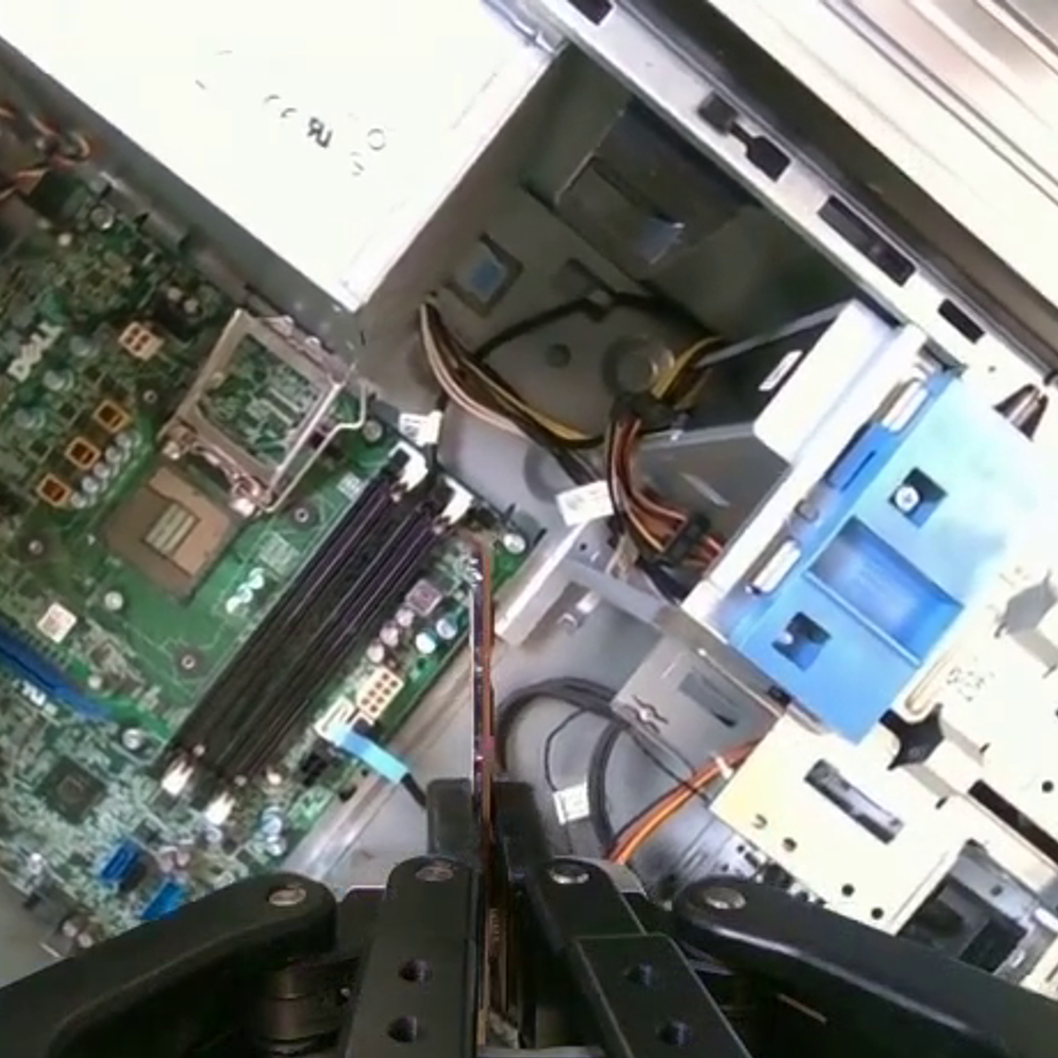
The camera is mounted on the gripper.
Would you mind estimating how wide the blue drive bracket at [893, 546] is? Roughly 1.8 in
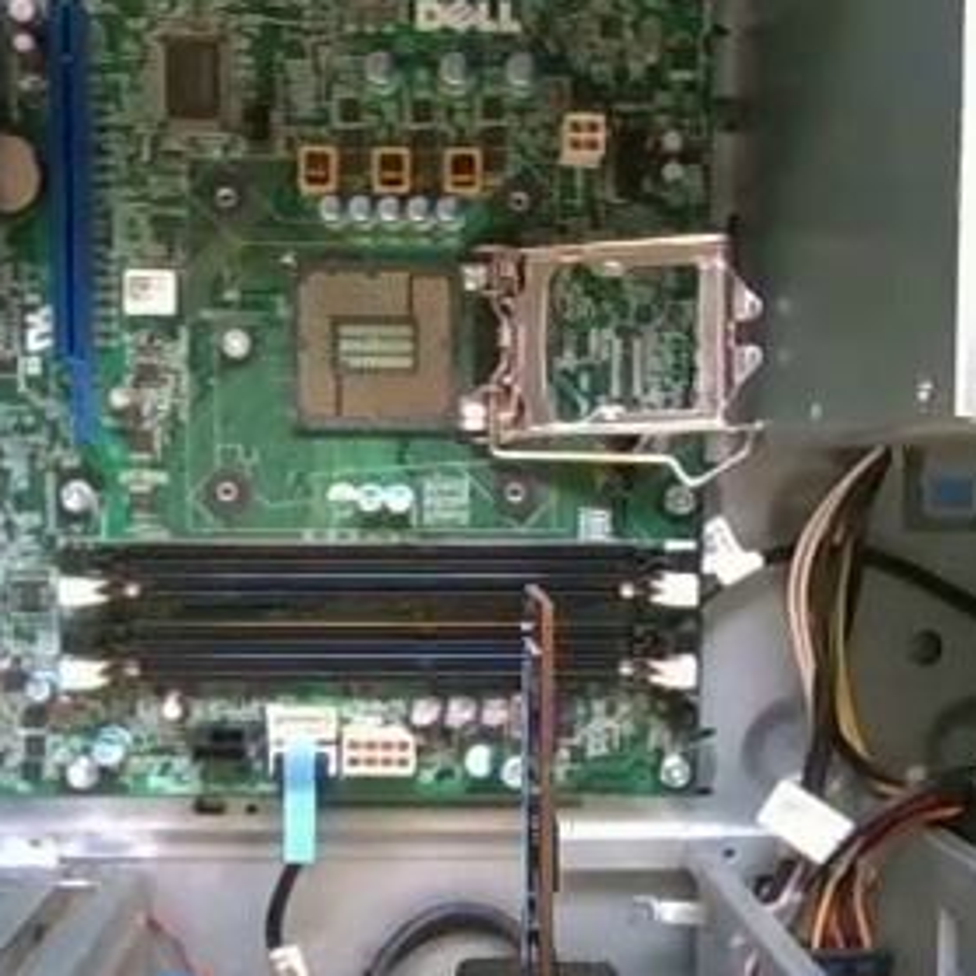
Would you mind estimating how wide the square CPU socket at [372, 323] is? Roughly 1.6 in
